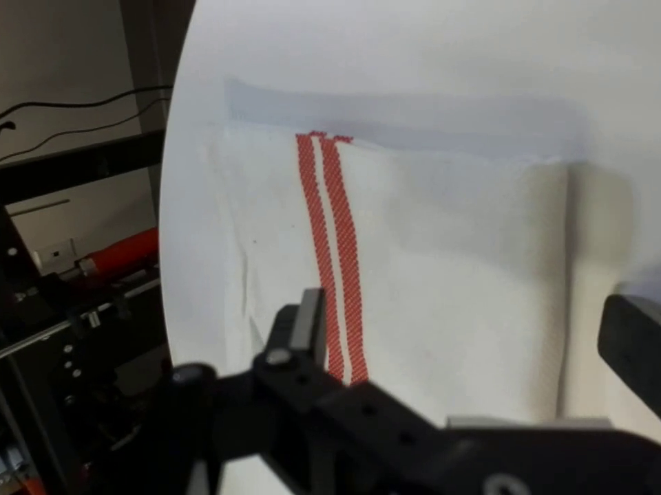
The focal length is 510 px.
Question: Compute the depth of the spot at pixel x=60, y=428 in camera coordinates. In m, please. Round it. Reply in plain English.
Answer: The distance from the camera to the spot at pixel x=60, y=428 is 0.44 meters.

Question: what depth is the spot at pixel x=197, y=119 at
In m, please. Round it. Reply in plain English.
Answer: The z-distance from the camera to the spot at pixel x=197, y=119 is 0.28 meters.

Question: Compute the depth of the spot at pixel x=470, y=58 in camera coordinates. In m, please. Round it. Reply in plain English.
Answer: Measured from the camera, the spot at pixel x=470, y=58 is 0.16 meters away.

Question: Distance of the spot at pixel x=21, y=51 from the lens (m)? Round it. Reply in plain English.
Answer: The spot at pixel x=21, y=51 sits 1.34 meters from the camera.

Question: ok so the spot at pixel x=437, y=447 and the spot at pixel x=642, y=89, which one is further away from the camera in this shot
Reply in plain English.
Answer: Ranking the spot at pixel x=437, y=447 and the spot at pixel x=642, y=89 by depth, the farther comes out as the spot at pixel x=642, y=89.

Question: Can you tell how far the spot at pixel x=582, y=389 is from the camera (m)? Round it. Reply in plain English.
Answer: The estimated depth of the spot at pixel x=582, y=389 from the camera is 0.17 meters.

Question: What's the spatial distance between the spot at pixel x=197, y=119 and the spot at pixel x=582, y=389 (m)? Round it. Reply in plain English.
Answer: The estimated distance from the spot at pixel x=582, y=389 to the spot at pixel x=197, y=119 is 0.23 meters.

